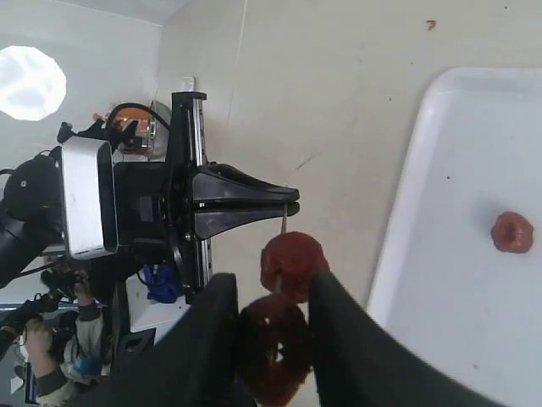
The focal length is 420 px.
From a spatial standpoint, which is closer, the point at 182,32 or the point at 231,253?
the point at 231,253

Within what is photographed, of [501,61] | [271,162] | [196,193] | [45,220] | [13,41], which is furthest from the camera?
[13,41]

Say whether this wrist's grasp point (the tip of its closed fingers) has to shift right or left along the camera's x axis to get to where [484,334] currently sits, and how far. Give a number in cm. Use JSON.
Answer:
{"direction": "right", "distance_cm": 13.7}

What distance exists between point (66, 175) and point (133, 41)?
1.734m

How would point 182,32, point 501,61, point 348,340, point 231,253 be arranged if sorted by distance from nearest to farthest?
point 348,340
point 501,61
point 231,253
point 182,32

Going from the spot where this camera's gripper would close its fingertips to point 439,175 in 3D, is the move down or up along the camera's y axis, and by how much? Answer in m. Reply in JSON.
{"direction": "up", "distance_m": 0.042}

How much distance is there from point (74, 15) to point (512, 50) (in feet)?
5.821

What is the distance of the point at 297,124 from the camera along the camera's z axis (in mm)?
551

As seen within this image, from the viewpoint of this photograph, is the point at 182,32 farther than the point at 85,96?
No

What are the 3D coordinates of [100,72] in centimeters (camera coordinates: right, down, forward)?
(-70.2, -47.4, 174.4)

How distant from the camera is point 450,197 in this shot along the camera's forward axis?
1.003ft

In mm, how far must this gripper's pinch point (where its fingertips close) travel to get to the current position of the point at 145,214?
149

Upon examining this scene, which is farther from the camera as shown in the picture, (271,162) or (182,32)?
(182,32)

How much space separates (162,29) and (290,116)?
1.450 m

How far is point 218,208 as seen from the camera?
23.6 centimetres

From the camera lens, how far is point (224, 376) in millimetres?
95

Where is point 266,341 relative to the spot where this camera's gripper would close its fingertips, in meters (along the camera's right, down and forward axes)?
(-0.002, 0.005, -0.014)

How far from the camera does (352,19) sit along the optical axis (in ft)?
1.493

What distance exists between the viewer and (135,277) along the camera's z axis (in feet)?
4.593

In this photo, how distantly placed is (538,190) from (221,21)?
0.843m

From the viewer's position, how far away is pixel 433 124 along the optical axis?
0.326 metres

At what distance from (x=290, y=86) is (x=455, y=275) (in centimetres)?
36.7

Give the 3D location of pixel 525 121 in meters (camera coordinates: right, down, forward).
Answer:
(0.157, -0.040, 0.259)

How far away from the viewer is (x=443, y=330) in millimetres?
301

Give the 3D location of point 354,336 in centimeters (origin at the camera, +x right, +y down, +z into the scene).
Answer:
(1.7, 2.9, 8.2)

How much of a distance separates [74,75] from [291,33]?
55.31 inches

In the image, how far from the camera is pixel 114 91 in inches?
70.04
